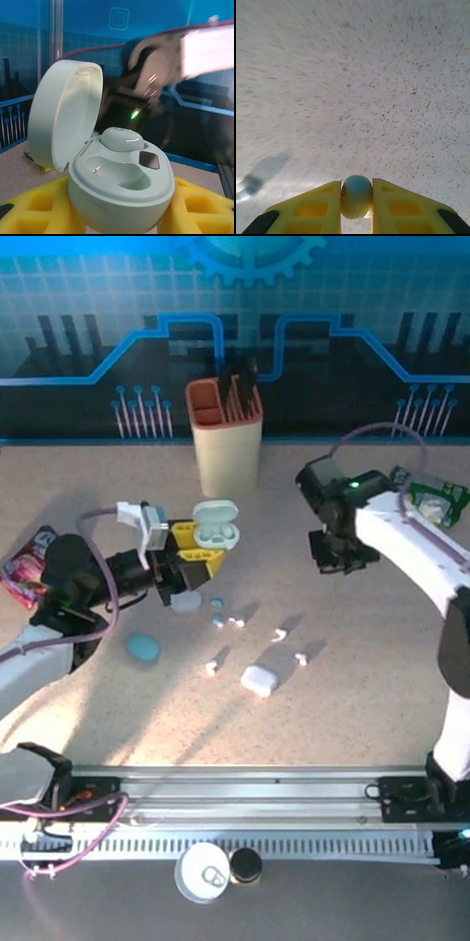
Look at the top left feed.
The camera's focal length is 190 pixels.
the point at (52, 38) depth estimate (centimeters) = 76
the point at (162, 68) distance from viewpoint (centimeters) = 21
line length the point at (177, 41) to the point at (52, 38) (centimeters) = 68
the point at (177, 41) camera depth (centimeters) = 21
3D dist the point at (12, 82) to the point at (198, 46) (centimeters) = 63
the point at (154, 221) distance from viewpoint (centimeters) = 6
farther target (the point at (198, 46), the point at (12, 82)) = point at (12, 82)
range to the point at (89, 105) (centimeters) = 10
